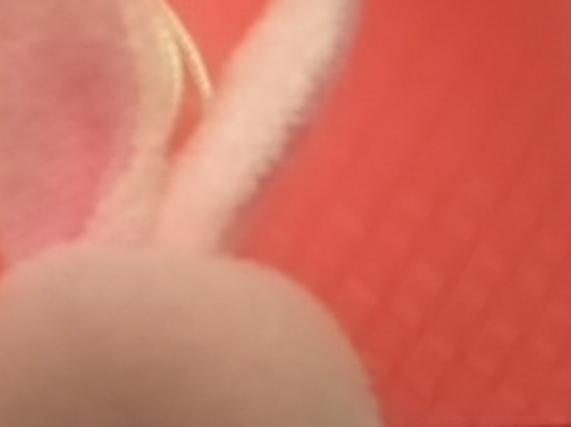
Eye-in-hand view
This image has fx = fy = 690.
Does point column 400, row 95 fall at a range of less than 20 centimetres from the camera? Reply YES or NO. YES
Depth of point column 335, row 36 from the viewer? Give it in centimetres. Leave out the unit. 11.4
What's the as-the-crow-flies distance from point column 335, row 36 to point column 329, row 229? Give it in centimetres. Leave out the unit. 3.1
From the camera, how far is point column 329, row 229? Give it in centimetres. Leave out the unit. 11.6
Along the viewing direction, how far away is point column 507, row 250? Give it in centimetres. Leave out the unit. 12.6
Where along the depth axis is point column 492, row 390, counting from the camera? Give it in centimetres. Leave out the unit. 12.6
Does point column 260, row 32 sit beyond the 6 centimetres mark from the camera? Reply YES or NO. YES
